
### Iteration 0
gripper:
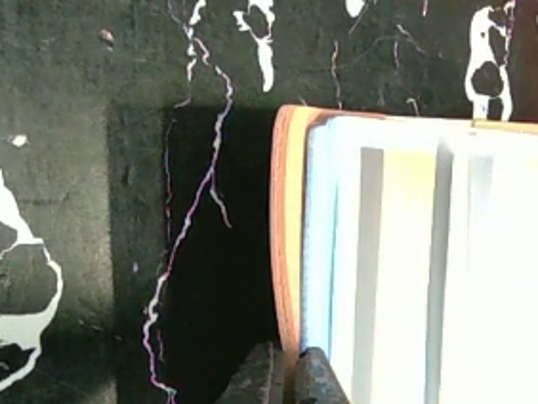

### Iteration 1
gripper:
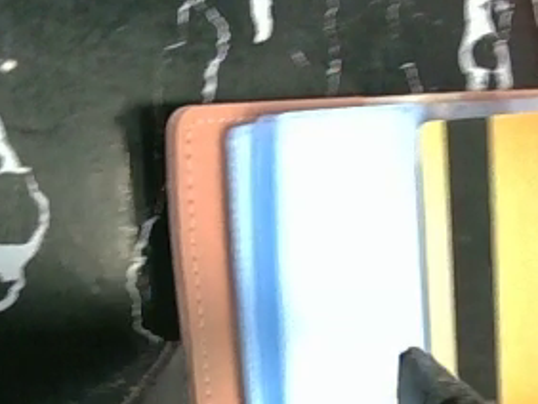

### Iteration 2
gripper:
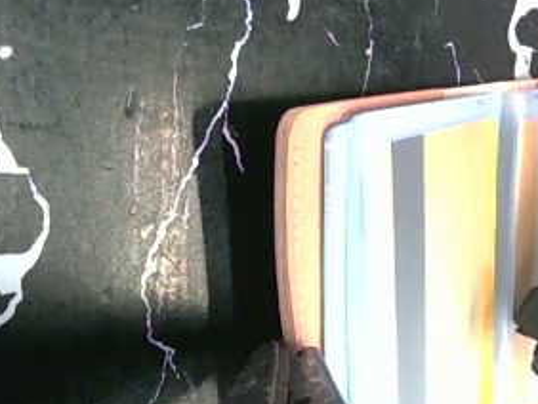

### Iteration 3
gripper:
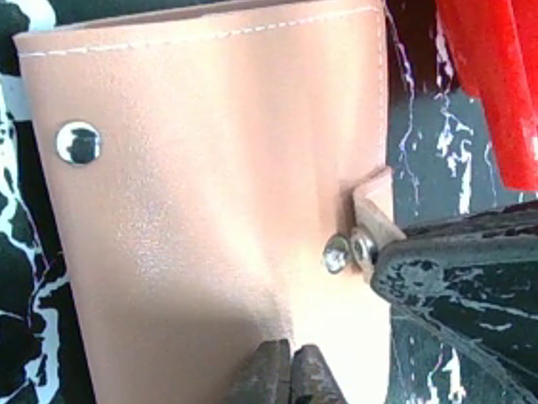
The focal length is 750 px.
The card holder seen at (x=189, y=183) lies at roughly 12 cm from the camera.
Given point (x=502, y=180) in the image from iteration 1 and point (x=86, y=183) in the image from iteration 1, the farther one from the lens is point (x=502, y=180) in the image from iteration 1.
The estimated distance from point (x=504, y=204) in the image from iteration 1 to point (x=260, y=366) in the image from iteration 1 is 8 cm.
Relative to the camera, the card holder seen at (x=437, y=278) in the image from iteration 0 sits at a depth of 19 cm.
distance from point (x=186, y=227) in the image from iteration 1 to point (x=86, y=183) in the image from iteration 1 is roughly 2 cm
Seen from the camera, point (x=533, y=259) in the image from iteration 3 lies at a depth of 13 cm.
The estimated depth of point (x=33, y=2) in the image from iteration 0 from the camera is 13 cm.
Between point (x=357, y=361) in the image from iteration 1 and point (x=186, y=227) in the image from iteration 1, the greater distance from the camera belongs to point (x=357, y=361) in the image from iteration 1.
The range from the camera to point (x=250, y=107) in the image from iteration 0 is 17 cm.
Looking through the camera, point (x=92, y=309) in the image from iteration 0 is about 14 cm away.
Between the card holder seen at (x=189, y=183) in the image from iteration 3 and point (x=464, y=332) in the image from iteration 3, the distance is 6 cm.
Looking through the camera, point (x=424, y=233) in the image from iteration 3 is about 15 cm away.
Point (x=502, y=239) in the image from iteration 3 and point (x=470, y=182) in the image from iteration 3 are 10 cm apart.
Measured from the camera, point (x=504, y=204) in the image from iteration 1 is 20 cm away.
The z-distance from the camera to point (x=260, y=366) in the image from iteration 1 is 16 cm.
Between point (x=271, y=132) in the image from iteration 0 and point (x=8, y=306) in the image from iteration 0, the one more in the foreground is point (x=8, y=306) in the image from iteration 0.
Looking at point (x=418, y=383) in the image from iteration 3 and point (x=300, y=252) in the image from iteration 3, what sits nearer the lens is point (x=300, y=252) in the image from iteration 3.
